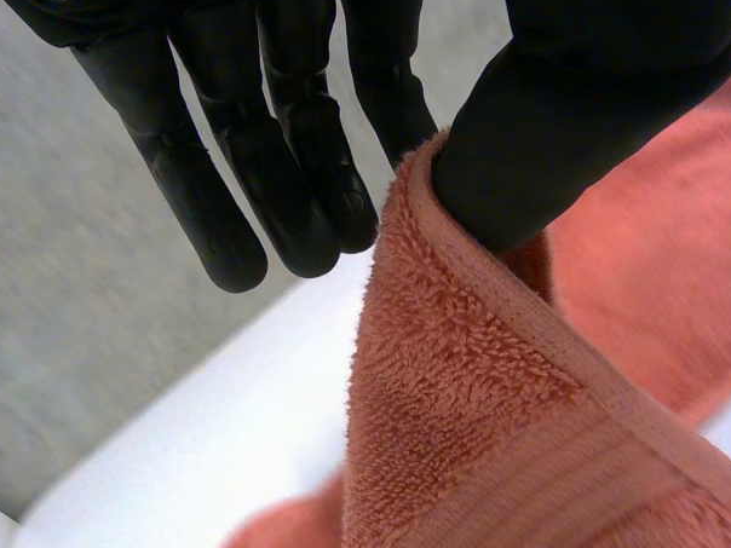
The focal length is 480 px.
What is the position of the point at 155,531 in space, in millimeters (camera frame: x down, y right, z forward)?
(219, -178, 394)

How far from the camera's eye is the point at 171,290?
2.091 feet

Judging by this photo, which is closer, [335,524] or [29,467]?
[335,524]

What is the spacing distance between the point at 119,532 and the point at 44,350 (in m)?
0.276

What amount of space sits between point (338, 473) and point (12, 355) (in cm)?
47.8

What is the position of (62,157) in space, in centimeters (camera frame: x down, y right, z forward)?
(-13.8, -36.0, 55.9)

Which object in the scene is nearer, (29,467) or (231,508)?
(231,508)

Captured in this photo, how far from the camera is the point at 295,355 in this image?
0.519m

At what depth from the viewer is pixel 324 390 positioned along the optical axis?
0.427 m

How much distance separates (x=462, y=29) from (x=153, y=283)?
1.995 feet

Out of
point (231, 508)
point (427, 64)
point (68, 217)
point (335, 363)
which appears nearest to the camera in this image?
point (231, 508)

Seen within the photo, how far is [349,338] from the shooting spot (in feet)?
1.576

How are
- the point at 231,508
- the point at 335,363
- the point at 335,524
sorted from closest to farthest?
the point at 335,524
the point at 231,508
the point at 335,363

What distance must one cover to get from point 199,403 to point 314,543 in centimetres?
31.1

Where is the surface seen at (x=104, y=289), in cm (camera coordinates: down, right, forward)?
(2.0, -33.4, 60.3)

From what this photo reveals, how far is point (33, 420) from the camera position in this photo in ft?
1.940

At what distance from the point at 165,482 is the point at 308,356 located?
183 mm

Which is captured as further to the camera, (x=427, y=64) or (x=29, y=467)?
(x=427, y=64)

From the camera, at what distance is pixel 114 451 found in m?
0.589

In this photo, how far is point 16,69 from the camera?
0.528 m

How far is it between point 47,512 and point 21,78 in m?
0.508

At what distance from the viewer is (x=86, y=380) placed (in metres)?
0.610

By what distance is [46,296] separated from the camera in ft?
1.890
